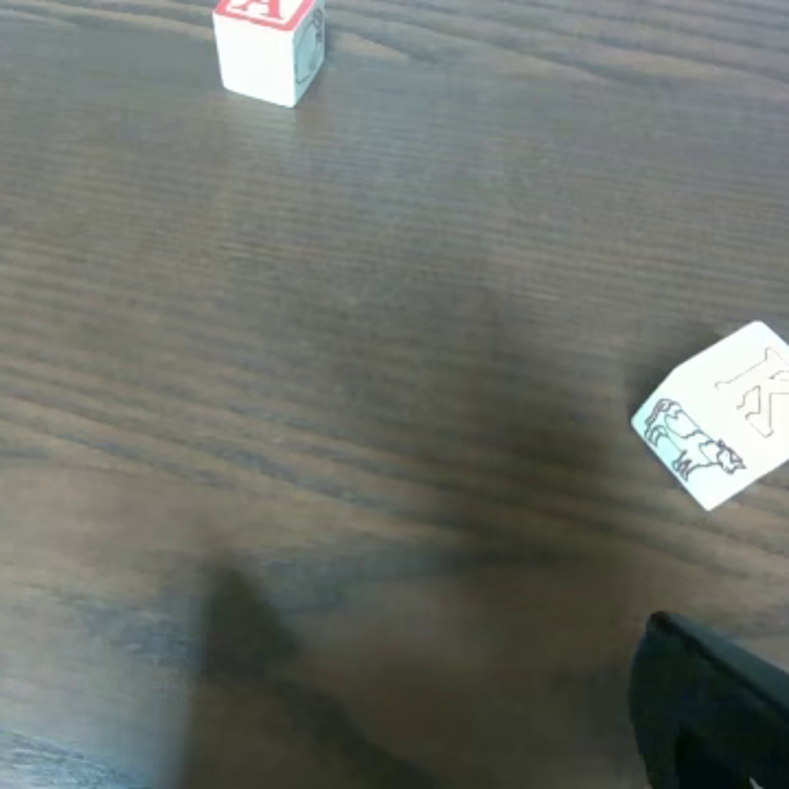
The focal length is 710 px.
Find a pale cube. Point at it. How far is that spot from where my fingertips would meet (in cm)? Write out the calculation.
Where the fingertips would meet: at (290, 648), depth ≈ 9.5 cm
Pale cube: at (744, 413), depth ≈ 16.6 cm
Forward = object depth - fingertip depth = 16.6 - 9.5 = 7.1 cm
Right of the fingertips ≈ 10.6 cm
Down from the fingertips ≈ -3.0 cm
Straight-line distance = sqrt(forward^2 + right^2 + down^2) = sqrt(7.1^2 + 10.6^2 + (-3.0)^2) = 13.1 cm
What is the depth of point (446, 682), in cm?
16.8
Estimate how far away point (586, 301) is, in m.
0.217
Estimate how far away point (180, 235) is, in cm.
23.3
